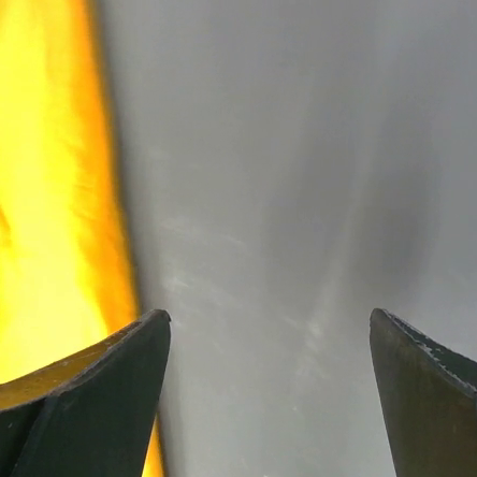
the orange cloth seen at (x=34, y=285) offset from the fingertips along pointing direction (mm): 59
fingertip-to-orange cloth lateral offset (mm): left: 132
